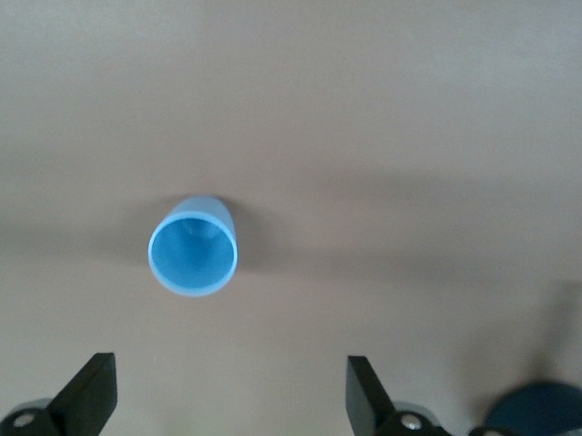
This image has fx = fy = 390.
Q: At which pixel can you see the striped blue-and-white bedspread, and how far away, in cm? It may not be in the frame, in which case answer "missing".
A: missing
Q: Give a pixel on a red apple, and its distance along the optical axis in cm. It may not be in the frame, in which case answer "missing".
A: missing
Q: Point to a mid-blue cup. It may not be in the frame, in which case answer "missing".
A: (193, 246)
